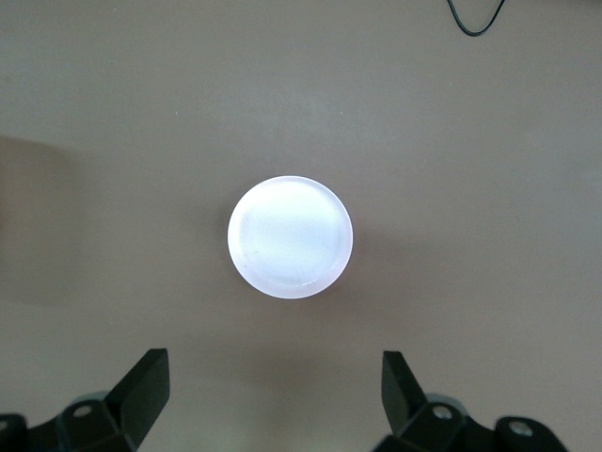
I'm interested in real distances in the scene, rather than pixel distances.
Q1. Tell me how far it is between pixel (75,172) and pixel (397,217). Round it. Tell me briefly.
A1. The distance is about 0.49 metres.

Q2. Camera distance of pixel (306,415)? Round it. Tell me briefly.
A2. Somewhere near 0.61 metres.

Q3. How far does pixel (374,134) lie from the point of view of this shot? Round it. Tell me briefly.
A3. About 0.53 metres.

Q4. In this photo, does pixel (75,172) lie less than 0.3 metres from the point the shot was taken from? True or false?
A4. false

